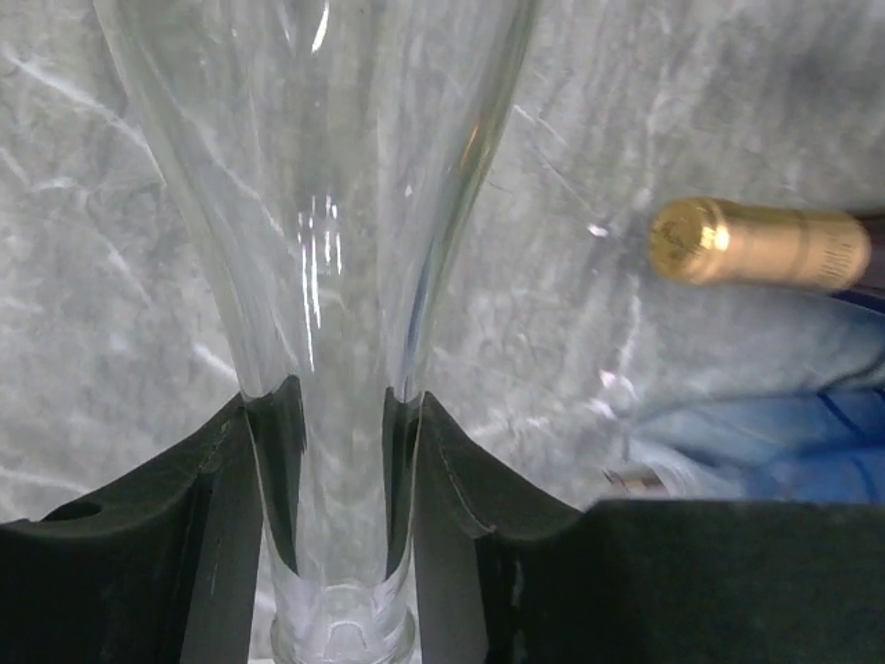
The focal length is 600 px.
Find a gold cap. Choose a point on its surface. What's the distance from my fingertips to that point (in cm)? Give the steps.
Where the fingertips would meet: pixel (338, 404), depth: about 14.9 cm
Gold cap: pixel (719, 241), depth: about 18.7 cm
Forward = object depth - fingertip depth = 18.7 - 14.9 = 3.8 cm
Right of the fingertips: about 11.8 cm
Down from the fingertips: about -4.6 cm
Straight-line distance = sqrt(forward^2 + right^2 + down^2) = sqrt(3.8^2 + 11.8^2 + (-4.6)^2) = 13.2 cm
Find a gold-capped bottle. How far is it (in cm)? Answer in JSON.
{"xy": [858, 256], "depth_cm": 19.7}
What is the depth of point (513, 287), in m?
0.23
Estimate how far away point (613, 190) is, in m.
0.22
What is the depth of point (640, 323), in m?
0.26
